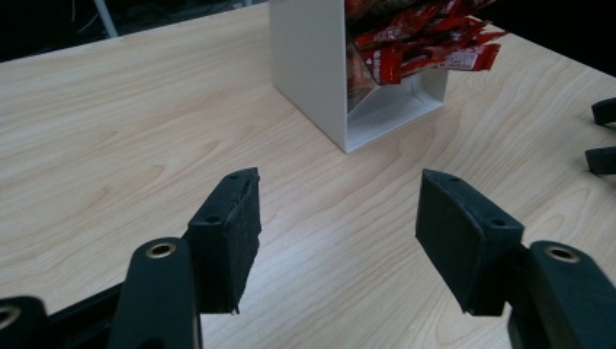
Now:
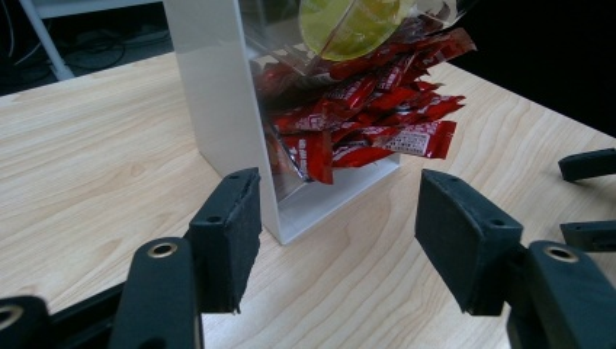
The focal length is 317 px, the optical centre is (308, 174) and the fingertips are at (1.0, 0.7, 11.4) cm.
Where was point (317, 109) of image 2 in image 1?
[393, 23]
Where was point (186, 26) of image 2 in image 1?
out of view
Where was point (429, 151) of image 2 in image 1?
[476, 66]
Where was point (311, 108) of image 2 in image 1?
[387, 24]
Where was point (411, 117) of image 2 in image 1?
[463, 41]
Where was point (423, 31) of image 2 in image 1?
out of view
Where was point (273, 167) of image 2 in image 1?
[349, 81]
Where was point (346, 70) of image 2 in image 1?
out of view
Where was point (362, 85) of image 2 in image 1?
[427, 8]
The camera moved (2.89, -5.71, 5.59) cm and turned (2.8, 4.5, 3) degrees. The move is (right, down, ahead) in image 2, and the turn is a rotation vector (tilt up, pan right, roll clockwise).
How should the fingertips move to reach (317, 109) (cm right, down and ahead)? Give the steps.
Same point in image 1: (393, 23)
Lens distortion: small
With the camera's turn undone = (393, 23) rotated by (-2.8, -4.5, -3) degrees = (358, 40)
Parallax in y = 40 - 109 = -69 px
Pixels from centre = 40 - 174 = -134 px
Depth = (focal length * move down - pixels from centre * move ahead) / parallax = (317 * (-5.71) - (-134) * 5.59) / (-69) = (-1810.07 - (-749.06)) / (-69) = -1061.01 / (-69) = 15.4 cm
Right of the camera = (x - centre x) * depth / focal length = (317 - 308) * 15.4 / 317 = 0.4 cm
Down from the camera = (y - centre y) * depth / focal length = (109 - 174) * 15.4 / 317 = -3.2 cm
From the fingertips = (right, down, depth) - fingertips = (0.4, -3.2, 15.4) - (1.0, 0.7, 11.4) = (-0.6, -3.9, 4.0) cm
Would the fingertips close on that exact spot? no
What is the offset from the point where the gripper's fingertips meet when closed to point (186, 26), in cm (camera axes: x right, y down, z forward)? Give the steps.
Same point in image 1: out of view, so can't triangulate
Depth: about 18.5 cm
Right of the camera = (x - centre x) * depth / focal length = (186 - 308) * 18.5 / 317 = -7.1 cm
Down from the camera = (y - centre y) * depth / focal length = (26 - 174) * 18.5 / 317 = -8.6 cm
From the fingertips = (right, down, depth) - fingertips = (-7.1, -8.6, 18.5) - (1.0, 0.7, 11.4) = (-8.1, -9.3, 7.1) cm
Would the fingertips close on that exact spot? no
